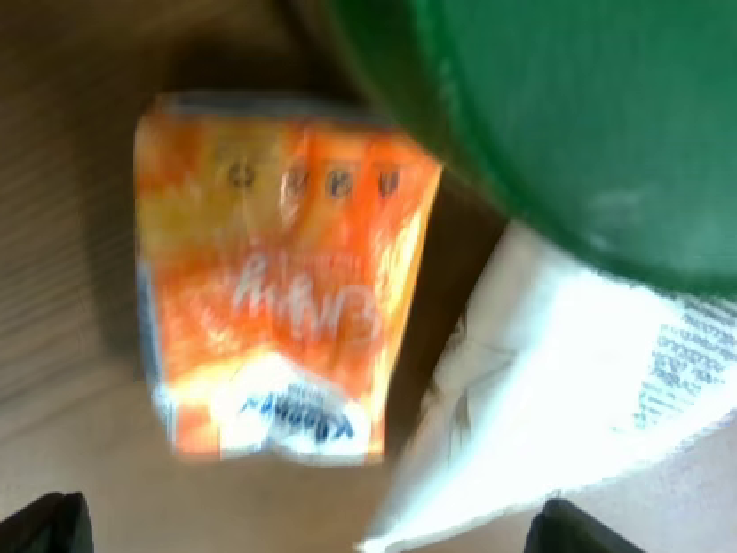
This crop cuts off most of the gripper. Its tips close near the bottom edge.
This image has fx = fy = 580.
the white pouch seen at (588, 381) horizontal side vs hand: Right.
measured depth of the white pouch seen at (588, 381): 12.0 centimeters.
